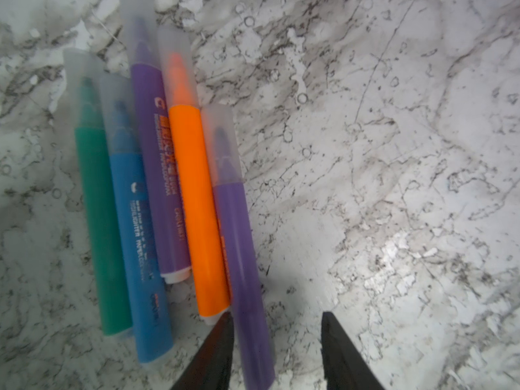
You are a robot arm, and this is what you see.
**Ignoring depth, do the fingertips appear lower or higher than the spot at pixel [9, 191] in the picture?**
Lower

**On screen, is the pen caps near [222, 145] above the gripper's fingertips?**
Yep

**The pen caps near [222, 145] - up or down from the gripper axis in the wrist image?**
Up

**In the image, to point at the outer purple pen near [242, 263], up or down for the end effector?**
Up

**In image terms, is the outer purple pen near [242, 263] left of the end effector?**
Yep

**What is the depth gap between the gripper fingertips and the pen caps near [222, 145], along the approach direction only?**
Approx. 2.0 inches

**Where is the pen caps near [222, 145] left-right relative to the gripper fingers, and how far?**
1.1 inches left

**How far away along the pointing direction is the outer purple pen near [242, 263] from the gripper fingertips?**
Approx. 0.7 inches

